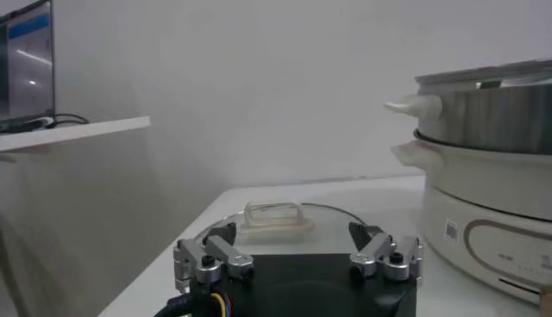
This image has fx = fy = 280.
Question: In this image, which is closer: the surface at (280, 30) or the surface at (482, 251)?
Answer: the surface at (482, 251)

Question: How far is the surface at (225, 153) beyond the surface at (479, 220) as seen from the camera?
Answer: 46.5 cm

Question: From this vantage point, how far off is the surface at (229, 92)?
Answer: 70.2 cm

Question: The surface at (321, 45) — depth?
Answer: 64.0 cm

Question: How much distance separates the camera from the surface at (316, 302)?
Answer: 12.9 cm

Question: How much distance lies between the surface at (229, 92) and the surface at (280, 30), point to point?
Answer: 18.9 cm

